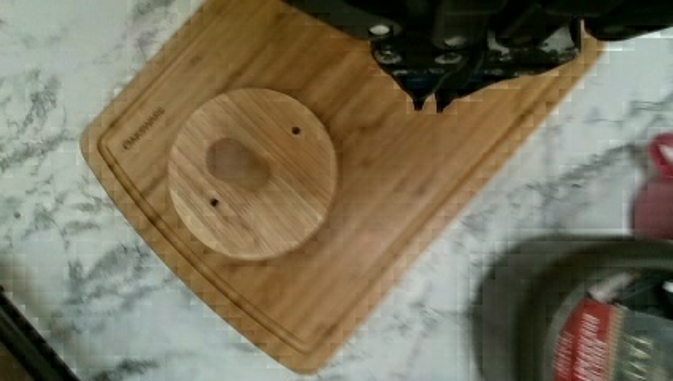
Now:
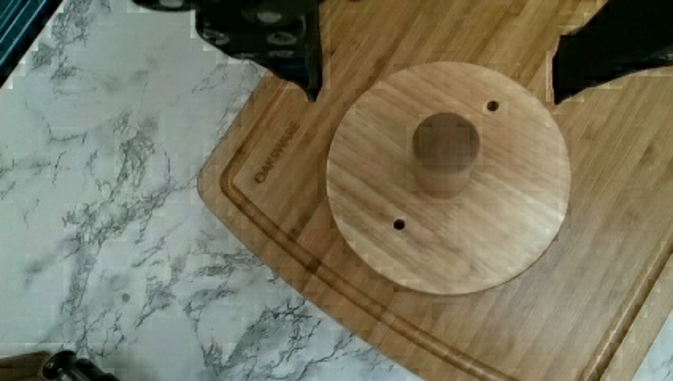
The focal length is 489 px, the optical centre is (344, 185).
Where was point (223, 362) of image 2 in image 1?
[82, 277]
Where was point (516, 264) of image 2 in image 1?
[285, 245]
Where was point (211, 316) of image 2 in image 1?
[79, 241]
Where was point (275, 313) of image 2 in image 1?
[125, 248]
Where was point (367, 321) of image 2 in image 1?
[186, 267]
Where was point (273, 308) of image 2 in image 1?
[125, 244]
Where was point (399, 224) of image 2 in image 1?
[214, 202]
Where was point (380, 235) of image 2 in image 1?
[199, 208]
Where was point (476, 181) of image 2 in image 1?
[273, 182]
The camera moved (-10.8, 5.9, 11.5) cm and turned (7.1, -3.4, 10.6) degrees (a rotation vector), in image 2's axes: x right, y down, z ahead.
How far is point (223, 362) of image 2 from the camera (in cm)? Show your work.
Match in image 1: (82, 277)
Lens distortion: small
With the camera's turn undone = (82, 277) rotated by (-7.1, 3.4, -10.6) degrees = (136, 383)
Shift in x = 136 - 223 = -87 px
Pixels from centre = 136 - 344 = -208 px
Depth = (focal length · move right - pixels from centre · move ahead) / shift = (489 · (-10.8) - (-208) · 11.5) / (-87) = (-5281.2 - (-2392)) / (-87) = -2889.2 / (-87) = 33.2 cm
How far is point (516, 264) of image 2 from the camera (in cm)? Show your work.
Match in image 1: (285, 245)
Lens distortion: small
With the camera's turn undone = (285, 245) rotated by (-7.1, 3.4, -10.6) degrees = (331, 314)
Shift in x = 331 - 516 = -185 px
Pixels from centre = 331 - 344 = -13 px
Depth = (focal length · move right - pixels from centre · move ahead) / shift = (489 · (-10.8) - (-13) · 11.5) / (-185) = (-5281.2 - (-149.5)) / (-185) = -5131.7 / (-185) = 27.7 cm
